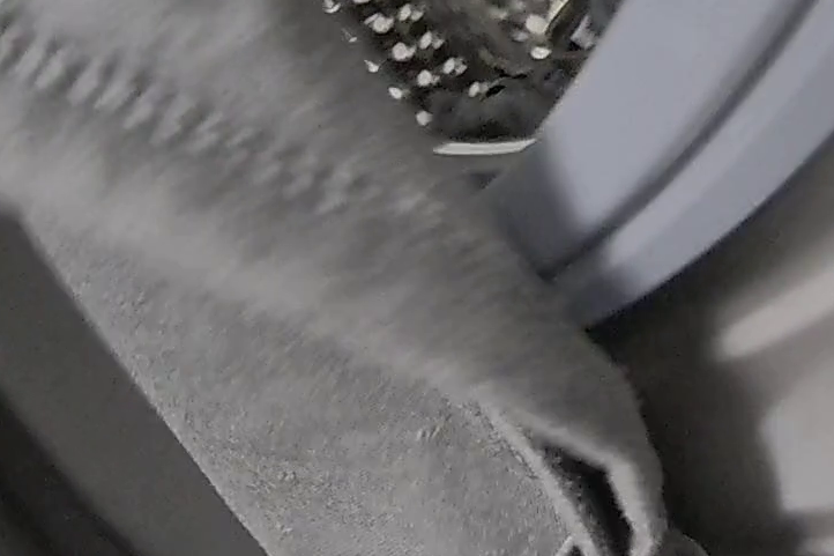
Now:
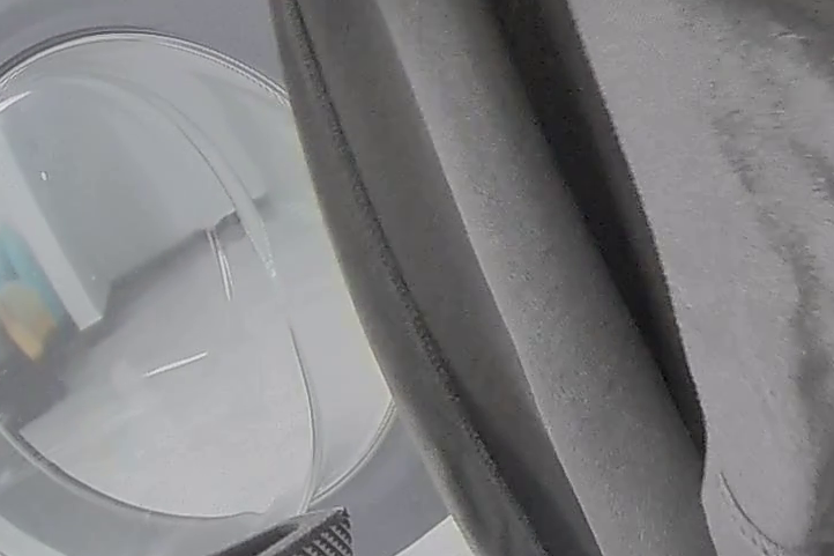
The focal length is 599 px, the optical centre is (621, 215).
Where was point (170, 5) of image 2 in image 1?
out of view
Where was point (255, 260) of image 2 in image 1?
out of view
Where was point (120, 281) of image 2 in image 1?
out of view
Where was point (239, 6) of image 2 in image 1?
out of view
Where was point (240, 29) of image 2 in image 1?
out of view
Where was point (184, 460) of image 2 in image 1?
out of view
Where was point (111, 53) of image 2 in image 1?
out of view
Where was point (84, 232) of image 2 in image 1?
out of view
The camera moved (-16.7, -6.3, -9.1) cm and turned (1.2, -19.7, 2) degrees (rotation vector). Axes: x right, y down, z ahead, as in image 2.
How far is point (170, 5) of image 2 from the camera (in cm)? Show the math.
In image 1: out of view, so can't triangulate
Depth by eye ≈ 24.5 cm
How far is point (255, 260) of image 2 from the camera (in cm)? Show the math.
In image 1: out of view, so can't triangulate
Depth by eye ≈ 29.3 cm
